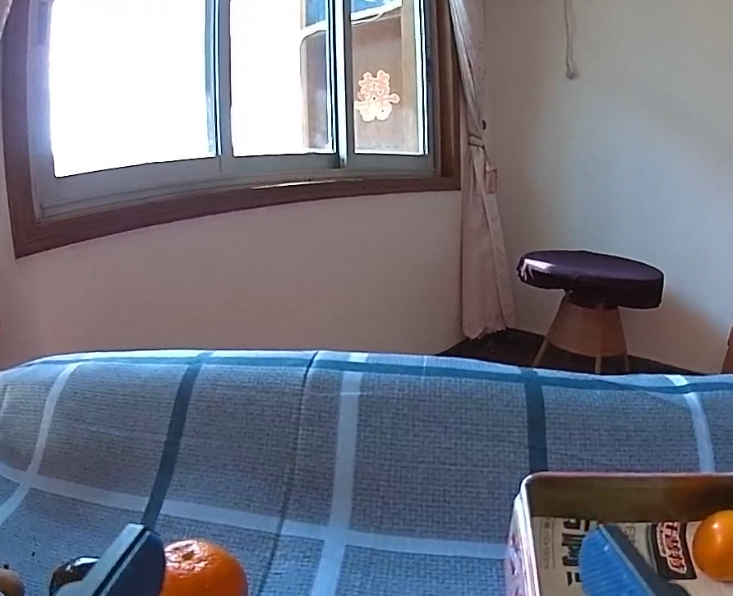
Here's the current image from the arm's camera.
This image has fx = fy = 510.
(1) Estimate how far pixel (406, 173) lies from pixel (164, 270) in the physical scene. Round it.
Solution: Approximately 118 cm
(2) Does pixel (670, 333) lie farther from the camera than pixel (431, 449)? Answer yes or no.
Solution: Yes
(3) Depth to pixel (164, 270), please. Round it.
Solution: Approximately 120 cm
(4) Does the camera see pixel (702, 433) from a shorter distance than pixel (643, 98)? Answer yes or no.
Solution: Yes
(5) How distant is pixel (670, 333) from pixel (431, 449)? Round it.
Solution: Approximately 231 cm
